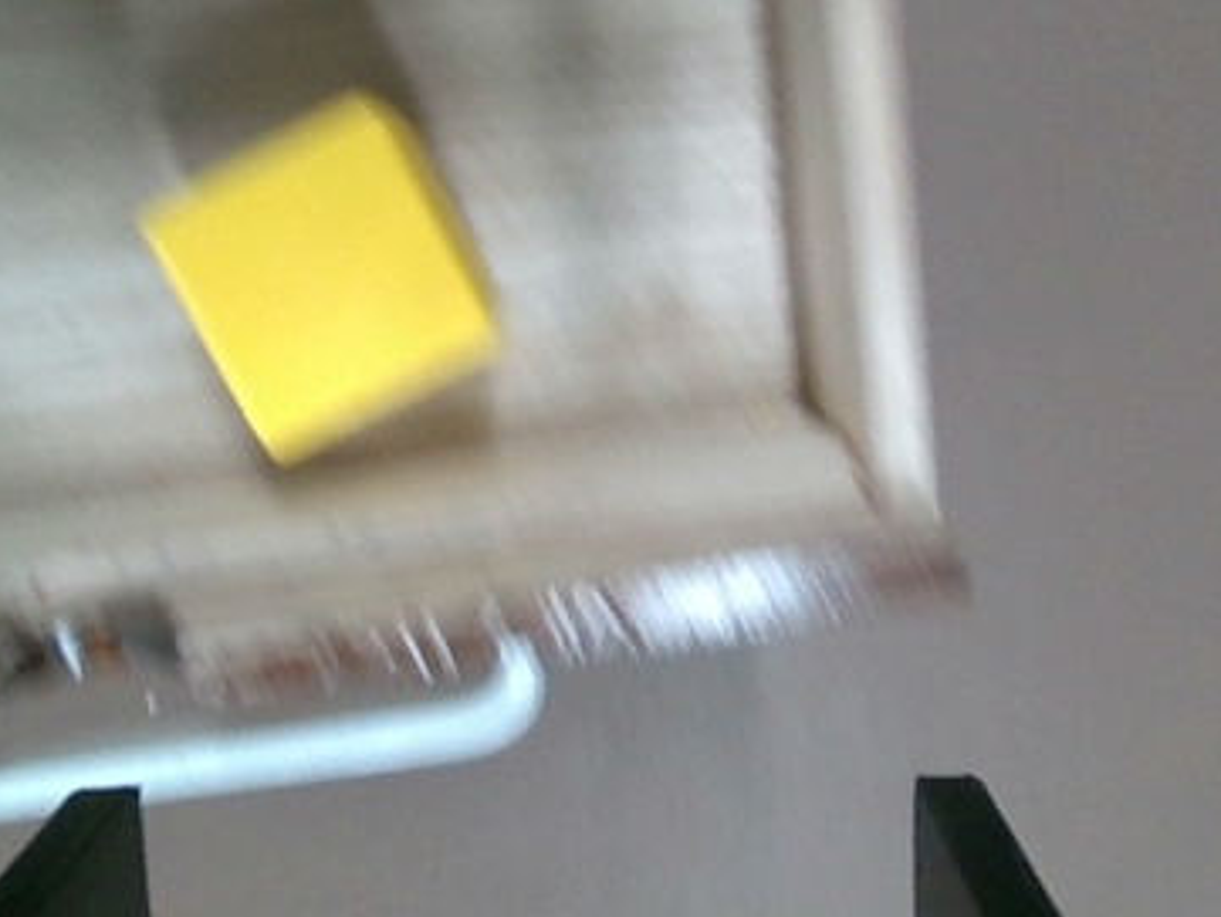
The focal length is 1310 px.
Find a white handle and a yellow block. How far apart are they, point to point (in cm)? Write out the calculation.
White handle: at (221, 759), depth ≈ 26.9 cm
Yellow block: at (319, 262), depth ≈ 24.7 cm
Difference in the image plane ≈ 10.5 cm
Depth difference = 26.9 - 24.7 = 2.2 cm
Total distance = √(difference in the image plane² + depth difference²) = √(10.5² + 2.2²) = 10.7 cm
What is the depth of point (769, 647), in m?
0.423
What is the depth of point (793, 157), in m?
0.273
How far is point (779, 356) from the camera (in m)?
0.289
